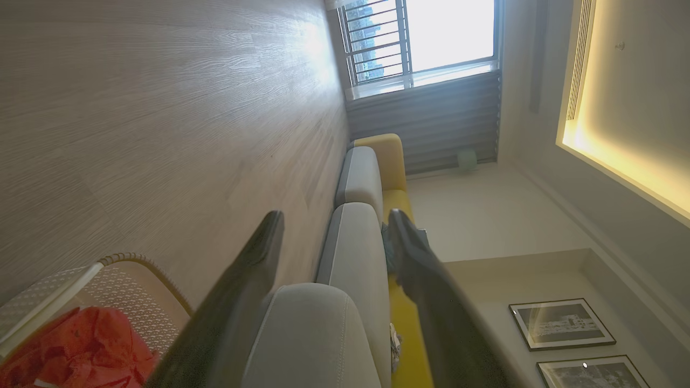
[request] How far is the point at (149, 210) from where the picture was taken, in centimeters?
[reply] About 54.3 cm.
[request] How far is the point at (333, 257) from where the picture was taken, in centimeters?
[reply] About 148.9 cm.
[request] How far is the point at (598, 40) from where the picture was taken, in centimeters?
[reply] About 219.9 cm.
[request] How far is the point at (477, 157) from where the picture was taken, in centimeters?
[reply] About 391.2 cm.
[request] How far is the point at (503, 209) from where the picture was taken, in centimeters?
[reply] About 301.5 cm.
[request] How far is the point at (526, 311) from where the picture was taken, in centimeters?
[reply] About 226.0 cm.
